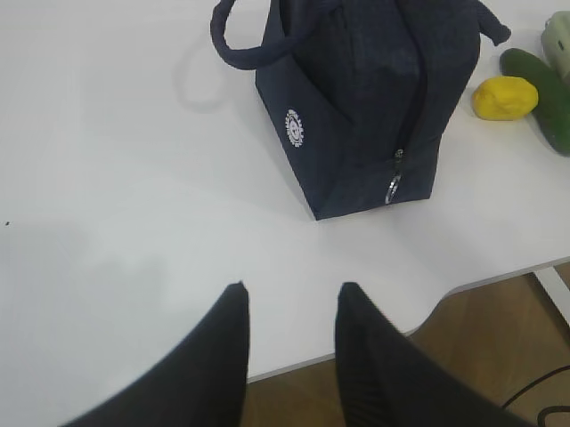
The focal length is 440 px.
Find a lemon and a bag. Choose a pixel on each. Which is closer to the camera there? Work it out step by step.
Lemon: pixel (503, 98), depth ~ 50.1 cm
Bag: pixel (361, 79), depth ~ 31.7 cm
Comparison: 31.7 < 50.1
Closer: bag
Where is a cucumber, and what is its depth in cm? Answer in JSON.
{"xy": [550, 113], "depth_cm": 50.7}
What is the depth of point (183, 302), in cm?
38.8
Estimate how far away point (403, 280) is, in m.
0.41
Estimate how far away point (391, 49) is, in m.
0.32
